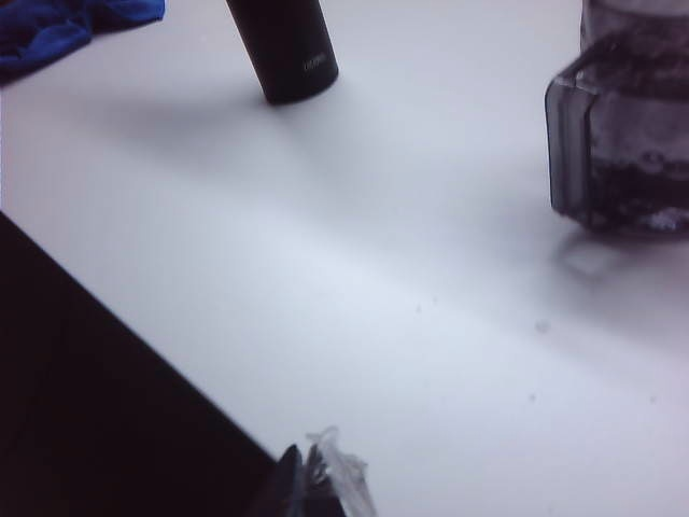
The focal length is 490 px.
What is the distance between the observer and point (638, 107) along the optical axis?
0.174 m

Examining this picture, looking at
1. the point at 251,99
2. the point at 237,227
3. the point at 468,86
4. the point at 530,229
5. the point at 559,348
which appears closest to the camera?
the point at 559,348

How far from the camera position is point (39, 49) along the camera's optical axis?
0.645 metres

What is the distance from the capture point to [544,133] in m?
0.279

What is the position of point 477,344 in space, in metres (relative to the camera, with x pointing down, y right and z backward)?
(0.035, 0.051, -0.197)

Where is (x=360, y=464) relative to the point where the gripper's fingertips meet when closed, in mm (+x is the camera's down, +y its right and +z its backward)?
(37, 12, -79)

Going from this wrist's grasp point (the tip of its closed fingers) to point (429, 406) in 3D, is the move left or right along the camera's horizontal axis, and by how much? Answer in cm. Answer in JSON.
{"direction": "right", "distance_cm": 3.8}

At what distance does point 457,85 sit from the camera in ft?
1.118

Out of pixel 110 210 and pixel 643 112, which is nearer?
pixel 643 112

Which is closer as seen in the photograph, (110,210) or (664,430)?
(664,430)

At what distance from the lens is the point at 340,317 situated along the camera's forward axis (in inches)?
8.83

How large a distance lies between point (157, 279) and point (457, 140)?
0.193 metres

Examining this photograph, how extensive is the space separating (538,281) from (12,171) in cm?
44.5

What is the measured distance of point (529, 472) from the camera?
160mm

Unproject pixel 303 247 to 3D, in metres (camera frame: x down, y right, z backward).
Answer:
(-0.005, -0.026, -0.264)

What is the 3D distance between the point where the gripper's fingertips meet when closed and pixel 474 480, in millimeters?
91

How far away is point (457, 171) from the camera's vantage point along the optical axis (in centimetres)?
27.6

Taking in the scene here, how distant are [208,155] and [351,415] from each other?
24.3cm

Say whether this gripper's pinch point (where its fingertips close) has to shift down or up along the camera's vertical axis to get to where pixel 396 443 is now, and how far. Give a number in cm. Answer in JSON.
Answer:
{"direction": "down", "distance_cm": 3.0}

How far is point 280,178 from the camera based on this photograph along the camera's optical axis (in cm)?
31.7

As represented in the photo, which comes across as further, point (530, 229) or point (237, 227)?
point (237, 227)

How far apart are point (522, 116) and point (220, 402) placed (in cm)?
23.3

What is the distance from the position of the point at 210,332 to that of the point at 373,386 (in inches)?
3.51

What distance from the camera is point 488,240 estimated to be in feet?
0.768

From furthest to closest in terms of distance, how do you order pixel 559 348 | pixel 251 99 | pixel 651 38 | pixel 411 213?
pixel 251 99
pixel 411 213
pixel 559 348
pixel 651 38

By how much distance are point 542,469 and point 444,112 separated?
0.755 ft

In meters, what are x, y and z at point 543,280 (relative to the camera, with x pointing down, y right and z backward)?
(0.010, 0.082, -0.211)
